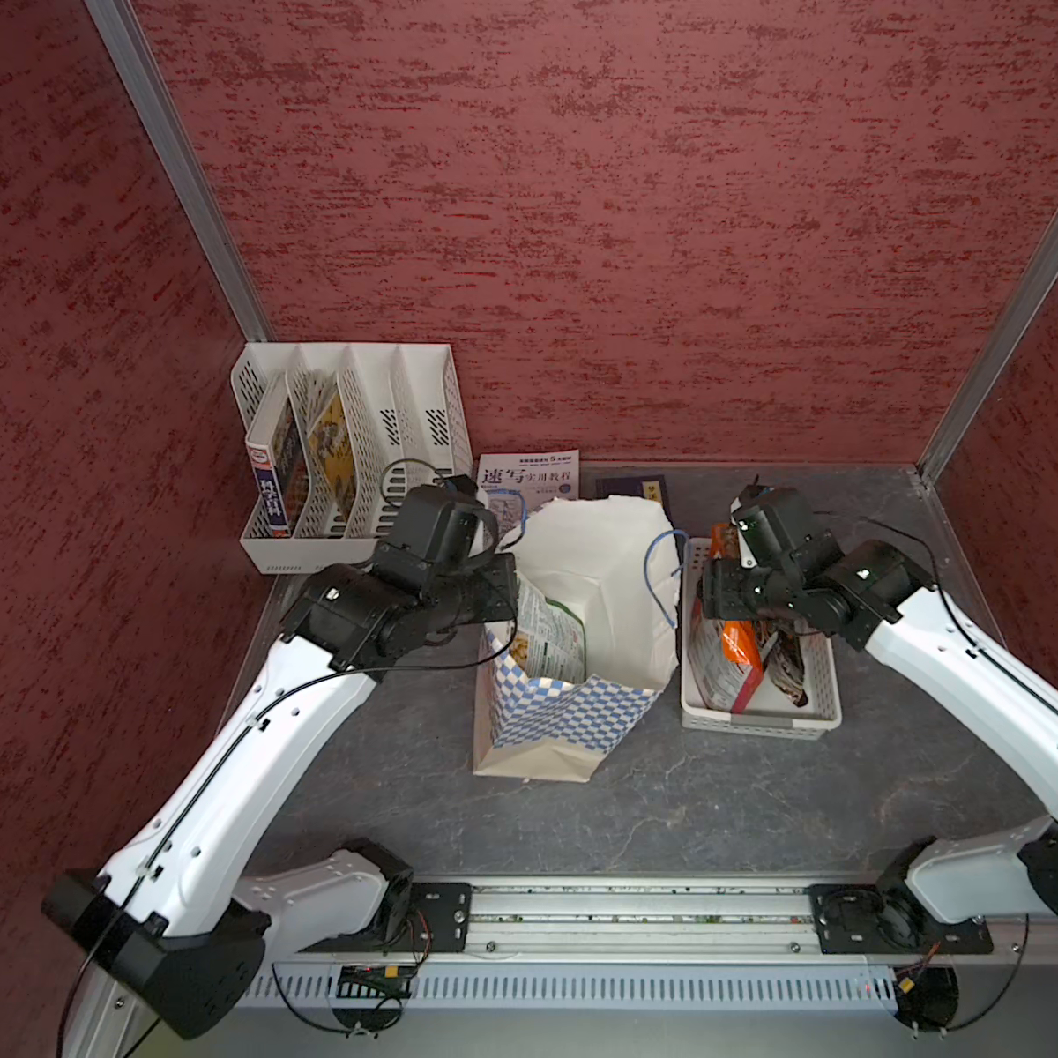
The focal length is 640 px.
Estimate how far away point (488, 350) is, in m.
1.072
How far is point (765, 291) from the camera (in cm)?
98.7
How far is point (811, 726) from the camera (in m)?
0.851
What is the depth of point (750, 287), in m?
0.983
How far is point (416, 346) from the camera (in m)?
1.032
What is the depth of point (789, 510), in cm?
56.7
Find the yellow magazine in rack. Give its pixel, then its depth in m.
(330, 435), 1.005 m
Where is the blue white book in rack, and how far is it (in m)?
(275, 445), 0.944 m
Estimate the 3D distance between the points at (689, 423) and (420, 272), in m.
0.533
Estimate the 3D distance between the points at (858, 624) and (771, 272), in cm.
64.4
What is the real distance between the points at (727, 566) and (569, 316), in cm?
54.1
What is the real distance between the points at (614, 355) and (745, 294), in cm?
23.1
